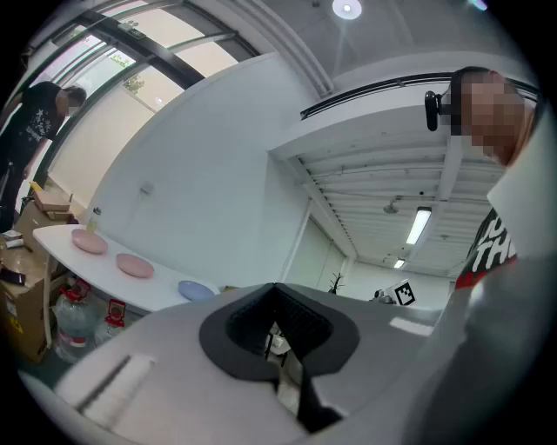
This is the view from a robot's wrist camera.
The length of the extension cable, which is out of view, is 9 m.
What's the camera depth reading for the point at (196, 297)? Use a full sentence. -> In this image, the depth of the point at (196, 297) is roughly 66.9 cm.
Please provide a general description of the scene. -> This is a wide-angle view of an indoor space with pale walls, a white ceiling and large windows at the upper left. Several plates rest on a white surface on the left, with large clear bottles beneath it, and a dark gripper is visible at the bottom centre. One person stands at the far left, and another, whose face is pixelated, is at the right.
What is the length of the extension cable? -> The extension cable is 9 m long.
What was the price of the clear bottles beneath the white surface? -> Cannot be determined from the photo.
